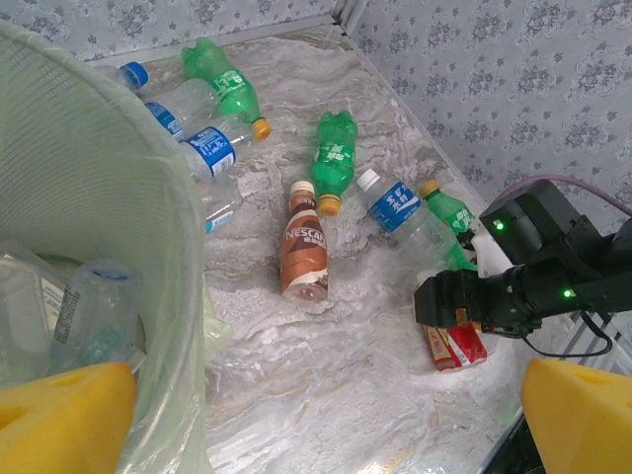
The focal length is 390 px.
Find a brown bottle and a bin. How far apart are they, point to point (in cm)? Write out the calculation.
Brown bottle: at (303, 247), depth ≈ 45.2 cm
Bin: at (97, 183), depth ≈ 24.4 cm
Gap in the image plane ≈ 13.0 cm
Depth gap = 45.2 − 24.4 = 20.8 cm
Distance = √(gap in the image plane² + depth gap²) = √(13.0² + 20.8²) = 24.5 cm
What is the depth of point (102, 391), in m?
0.082
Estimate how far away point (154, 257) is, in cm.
24.8
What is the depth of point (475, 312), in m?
0.420
